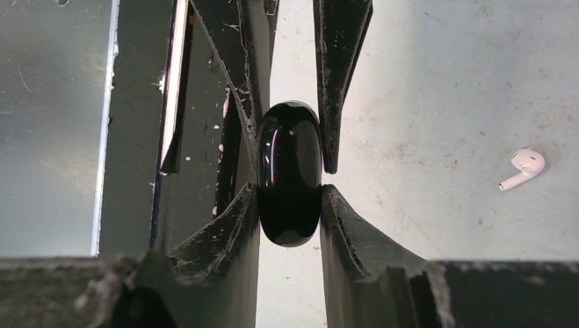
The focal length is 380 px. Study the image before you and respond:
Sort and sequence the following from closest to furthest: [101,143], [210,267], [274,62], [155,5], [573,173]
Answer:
[210,267]
[573,173]
[274,62]
[155,5]
[101,143]

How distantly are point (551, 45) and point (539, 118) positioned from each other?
0.154ft

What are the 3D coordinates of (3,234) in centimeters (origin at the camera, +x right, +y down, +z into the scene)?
(-30.8, 7.5, 40.8)

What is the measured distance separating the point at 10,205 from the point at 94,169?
0.402 feet

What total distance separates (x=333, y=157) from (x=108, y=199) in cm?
27.7

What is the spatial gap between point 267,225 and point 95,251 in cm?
29.8

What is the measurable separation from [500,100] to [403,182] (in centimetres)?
8.4

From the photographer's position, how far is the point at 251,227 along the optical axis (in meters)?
0.110

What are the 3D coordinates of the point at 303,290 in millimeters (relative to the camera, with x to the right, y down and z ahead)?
(11, 100, 305)

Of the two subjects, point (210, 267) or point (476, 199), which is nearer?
point (210, 267)

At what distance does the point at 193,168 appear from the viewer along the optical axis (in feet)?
1.069

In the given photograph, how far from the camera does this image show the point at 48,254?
388mm

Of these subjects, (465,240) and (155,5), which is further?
(155,5)

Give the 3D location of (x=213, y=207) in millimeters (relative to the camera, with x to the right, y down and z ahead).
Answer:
(-65, 37, 323)

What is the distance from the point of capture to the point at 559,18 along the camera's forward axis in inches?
9.17

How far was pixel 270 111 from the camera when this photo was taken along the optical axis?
0.136 metres

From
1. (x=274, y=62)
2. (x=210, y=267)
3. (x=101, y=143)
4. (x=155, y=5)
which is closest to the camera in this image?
(x=210, y=267)

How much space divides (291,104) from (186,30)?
0.729 feet

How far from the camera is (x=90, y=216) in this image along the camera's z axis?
0.367m

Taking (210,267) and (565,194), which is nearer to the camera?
(210,267)

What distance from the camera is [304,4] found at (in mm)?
285

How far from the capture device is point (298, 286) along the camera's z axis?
0.307 m

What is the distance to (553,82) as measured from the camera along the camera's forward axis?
237 mm
